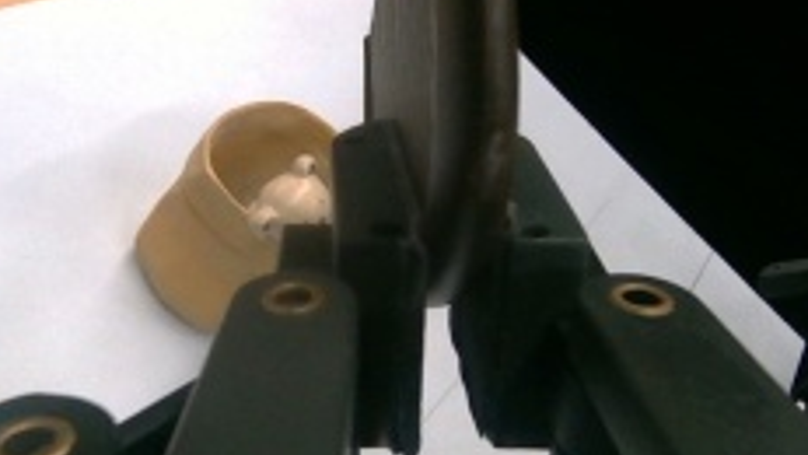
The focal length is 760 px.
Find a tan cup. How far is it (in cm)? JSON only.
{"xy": [201, 250], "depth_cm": 31.2}
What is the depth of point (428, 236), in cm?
8.8
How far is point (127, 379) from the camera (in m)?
0.317
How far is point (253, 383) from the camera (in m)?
0.069
